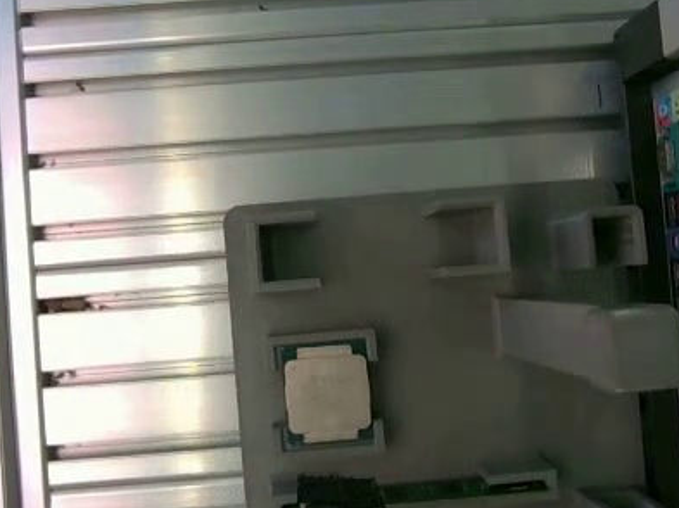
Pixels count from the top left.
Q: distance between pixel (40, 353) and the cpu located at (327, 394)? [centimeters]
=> Looks like 15.6 cm.
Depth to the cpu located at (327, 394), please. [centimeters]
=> Somewhere near 35.1 cm.
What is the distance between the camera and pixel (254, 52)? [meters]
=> Its depth is about 0.374 m.
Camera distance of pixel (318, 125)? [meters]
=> The camera is 0.375 m from pixel (318, 125).
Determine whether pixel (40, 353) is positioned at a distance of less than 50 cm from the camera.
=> Yep.
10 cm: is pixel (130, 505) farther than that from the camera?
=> Yep.
